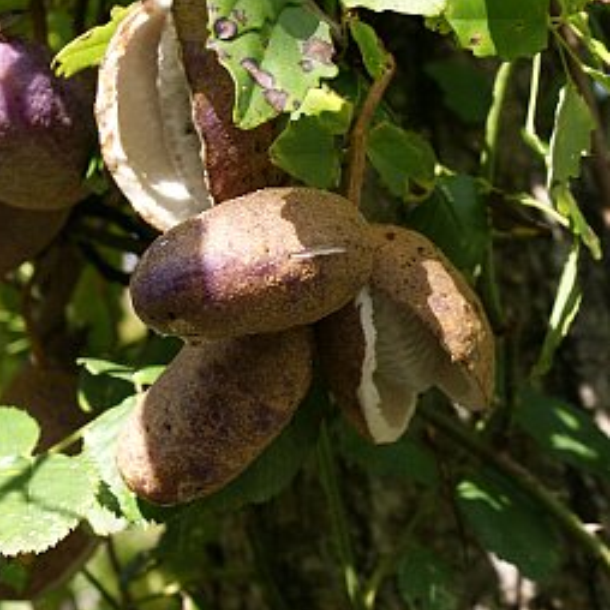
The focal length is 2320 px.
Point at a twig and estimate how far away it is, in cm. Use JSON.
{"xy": [363, 130], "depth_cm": 73.9}
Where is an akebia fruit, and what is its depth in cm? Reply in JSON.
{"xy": [174, 111], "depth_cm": 74.4}
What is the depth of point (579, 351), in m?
0.994
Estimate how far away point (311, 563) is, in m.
0.974
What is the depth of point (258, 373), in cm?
69.4
